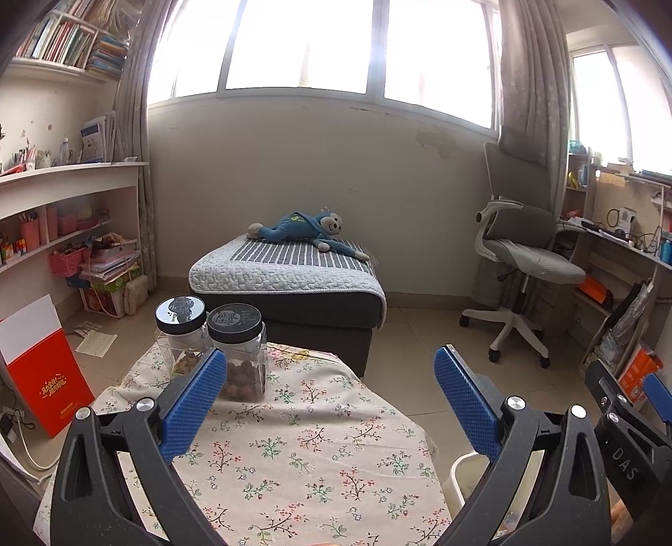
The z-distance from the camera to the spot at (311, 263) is 75.6 centimetres.
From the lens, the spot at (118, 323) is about 91.6 centimetres away.
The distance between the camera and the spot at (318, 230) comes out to 96.3 centimetres.
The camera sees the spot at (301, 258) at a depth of 79.5 centimetres.
